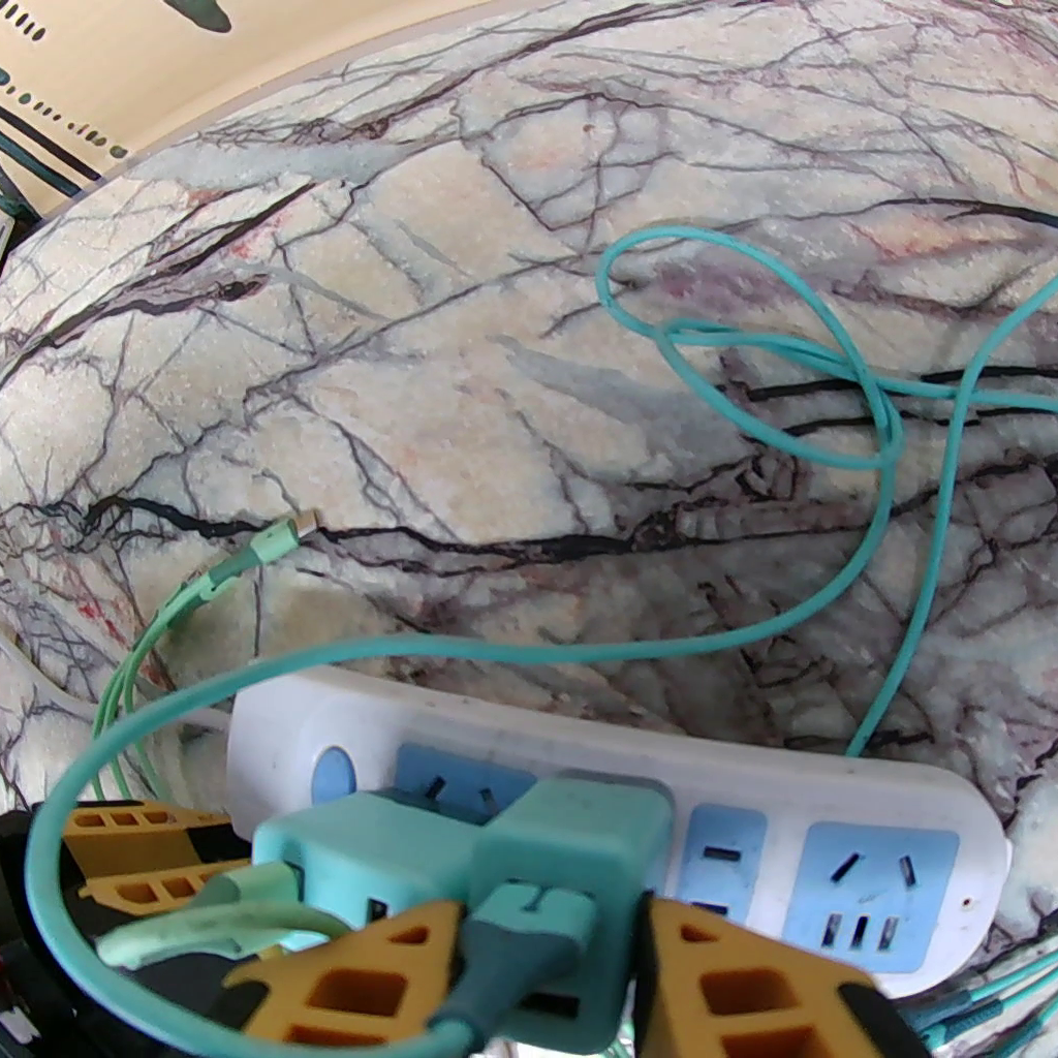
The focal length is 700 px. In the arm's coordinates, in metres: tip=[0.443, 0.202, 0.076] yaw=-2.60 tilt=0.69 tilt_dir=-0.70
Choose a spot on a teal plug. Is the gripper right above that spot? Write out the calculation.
Teal plug: at (582, 828)
Where the gripper would land: (573, 879)
Offset right in the image ≈ 0.001 m
Offset up in the image ≈ 0.008 m
Image right, in the arm's axes = (cos(yaw), sin(yaw)) = (cos(-2.60), sin(-2.60)) = (-0.857, -0.516)
Image up, in the arm's axes = (-sin(yaw), cos(yaw)) = (0.516, -0.857)
Move = offset right · image right + offset up · image up = 0.001 · (-0.857, -0.516) + 0.008 · (0.516, -0.857) = (0.003, -0.007) m
Goal = tip + move = (0.443, 0.202) + (0.003, -0.007) = (0.446, 0.195) m
Length of the move = √(0.003² + (-0.007)²) = 0.008 m
Lined up (within 0.02 m)? 0.008 < 0.02, so yes
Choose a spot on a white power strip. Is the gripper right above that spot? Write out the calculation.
White power strip: at (840, 790)
Where the gripper would land: (573, 879)
Offset right in the image ≈ 0.043 m
Offset up in the image ≈ 0.004 m
Image right, in the arm's axes = (cos(yaw), sin(yaw)) = (cos(-2.60), sin(-2.60)) = (-0.857, -0.516)
Image up, in the arm's axes = (-sin(yaw), cos(yaw)) = (0.516, -0.857)
Move = offset right · image right + offset up · image up = 0.043 · (-0.857, -0.516) + 0.004 · (0.516, -0.857) = (-0.035, -0.026) m
Goal = tip + move = (0.443, 0.202) + (-0.035, -0.026) = (0.408, 0.176) m
Length of the move = √((-0.035)² + (-0.026)²) = 0.044 m
Lined up (within 0.02 m)? 0.044 ≥ 0.02, so no
